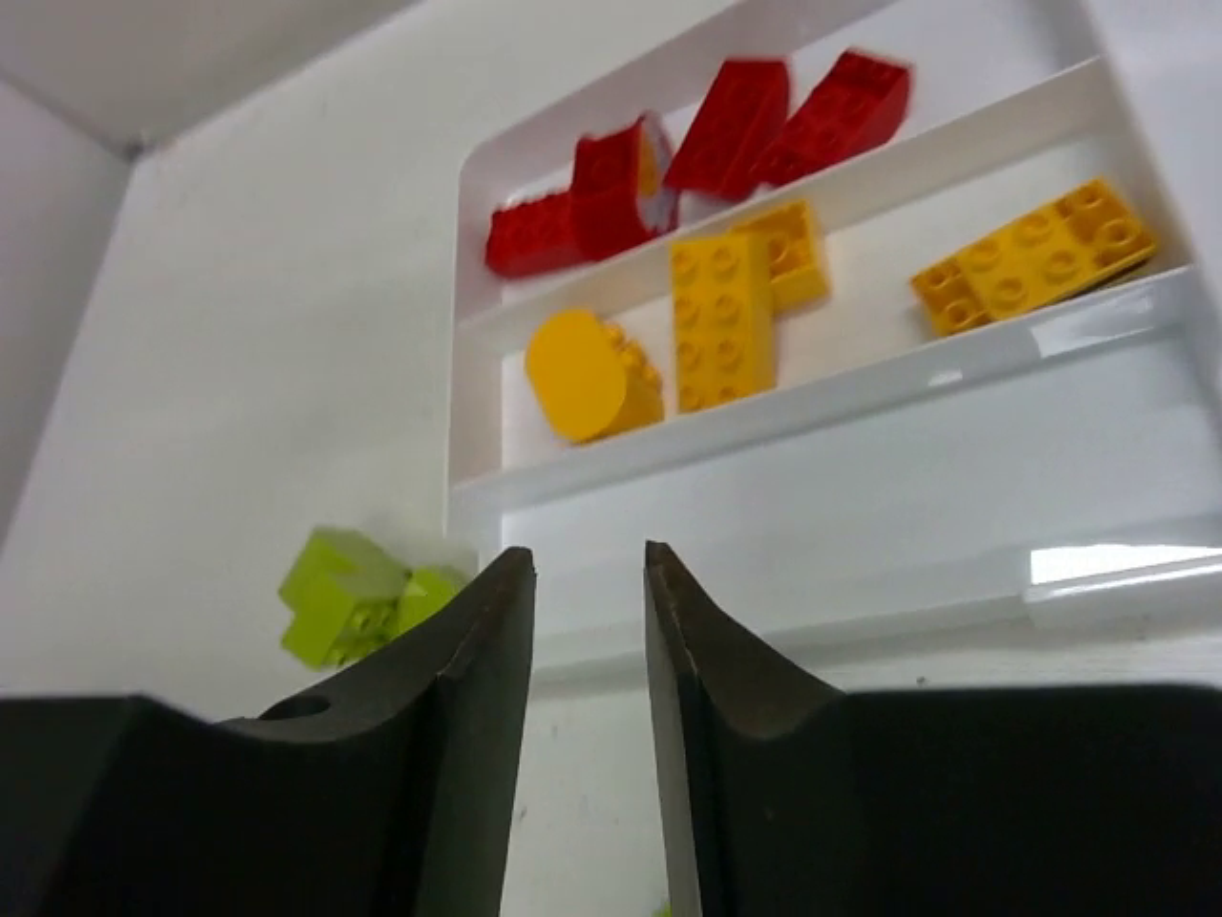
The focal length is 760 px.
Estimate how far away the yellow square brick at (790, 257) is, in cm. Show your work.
Actual size ~ 3.8 cm
Endpoints: (769, 211), (811, 301)
Size in the image = sqrt((811 - 769)**2 + (301 - 211)**2) = 99 px
Depth = focal length * actual size / size in the image = 760 * 3.8 / 99 = 29.2 cm
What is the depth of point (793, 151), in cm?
29.2
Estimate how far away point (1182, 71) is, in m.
0.247
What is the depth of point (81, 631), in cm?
49.6
